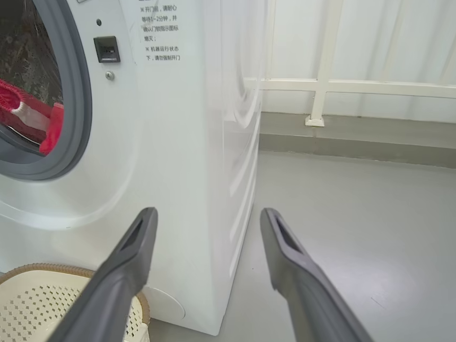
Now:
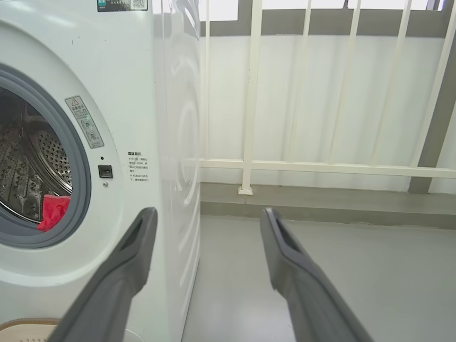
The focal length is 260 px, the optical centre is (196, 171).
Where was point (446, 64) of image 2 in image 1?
out of view
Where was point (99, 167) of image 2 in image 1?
[97, 42]
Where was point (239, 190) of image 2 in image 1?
[307, 120]
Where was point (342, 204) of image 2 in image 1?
[448, 142]
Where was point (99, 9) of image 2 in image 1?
out of view
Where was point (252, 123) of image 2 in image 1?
[334, 25]
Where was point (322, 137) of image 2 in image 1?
[432, 46]
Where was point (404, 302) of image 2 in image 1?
out of view
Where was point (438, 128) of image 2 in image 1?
out of view
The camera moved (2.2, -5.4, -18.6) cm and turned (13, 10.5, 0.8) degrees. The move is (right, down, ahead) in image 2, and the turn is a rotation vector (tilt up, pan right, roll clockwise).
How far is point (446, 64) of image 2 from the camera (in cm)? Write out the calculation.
In image 1: out of view, so can't triangulate
Depth by eye ≈ 100.3 cm
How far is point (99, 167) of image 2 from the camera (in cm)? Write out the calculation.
In image 1: (97, 42)
Lens distortion: small
Without the rotation = (97, 42) rotated by (-13, -10.5, -0.8) degrees = (47, 103)
Parallax in y = 103 - 167 = -64 px
Pixels from centre = 103 - 171 = -68 px
Depth = (focal length × move down - pixels from centre × move ahead) / parallax = (260 × (-5.4) - (-68) × (-18.6)) / (-64) = (-1404 - 1264.8) / (-64) = -2668.8 / (-64) = 41.7 cm
